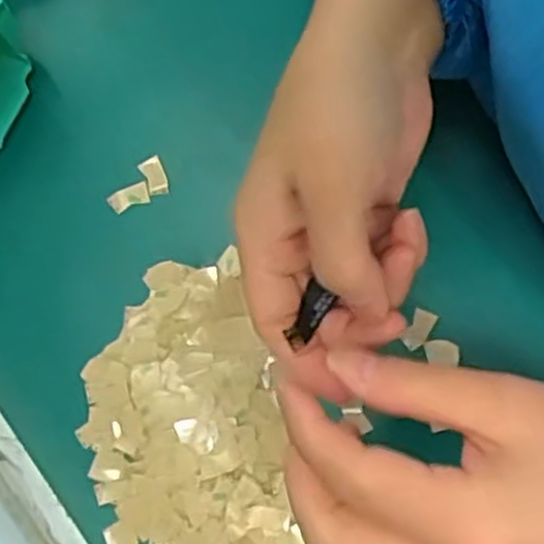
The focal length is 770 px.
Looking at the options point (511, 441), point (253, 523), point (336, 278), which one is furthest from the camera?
point (253, 523)

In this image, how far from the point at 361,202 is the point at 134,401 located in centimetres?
16.7

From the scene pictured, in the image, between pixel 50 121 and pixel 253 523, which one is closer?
pixel 253 523

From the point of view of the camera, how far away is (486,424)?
0.25 meters

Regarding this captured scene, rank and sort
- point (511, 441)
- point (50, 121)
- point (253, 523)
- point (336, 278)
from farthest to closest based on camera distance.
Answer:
point (50, 121) → point (253, 523) → point (336, 278) → point (511, 441)

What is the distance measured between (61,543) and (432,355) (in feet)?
0.66

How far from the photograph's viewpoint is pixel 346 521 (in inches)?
9.87

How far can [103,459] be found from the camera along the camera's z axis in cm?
37.6

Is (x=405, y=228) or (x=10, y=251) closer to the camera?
(x=405, y=228)

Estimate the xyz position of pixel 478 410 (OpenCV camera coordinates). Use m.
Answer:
(0.067, 0.045, 0.253)

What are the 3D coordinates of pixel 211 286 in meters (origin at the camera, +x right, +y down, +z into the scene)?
(-0.030, 0.007, 0.382)

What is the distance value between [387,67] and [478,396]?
0.405 ft

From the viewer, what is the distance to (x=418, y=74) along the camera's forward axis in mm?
299

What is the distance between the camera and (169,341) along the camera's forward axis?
377 mm

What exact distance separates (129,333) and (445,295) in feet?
0.51

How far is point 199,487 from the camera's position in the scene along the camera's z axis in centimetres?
36.9

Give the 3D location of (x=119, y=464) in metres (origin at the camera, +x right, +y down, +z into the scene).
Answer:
(-0.073, 0.092, 0.374)

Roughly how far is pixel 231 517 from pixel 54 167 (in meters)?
0.20

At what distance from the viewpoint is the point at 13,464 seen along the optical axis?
0.38m

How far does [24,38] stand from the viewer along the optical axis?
15.90 inches

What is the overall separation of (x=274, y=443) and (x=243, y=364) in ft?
0.13

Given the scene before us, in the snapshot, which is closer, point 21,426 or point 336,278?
point 336,278

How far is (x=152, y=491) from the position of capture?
1.218 feet
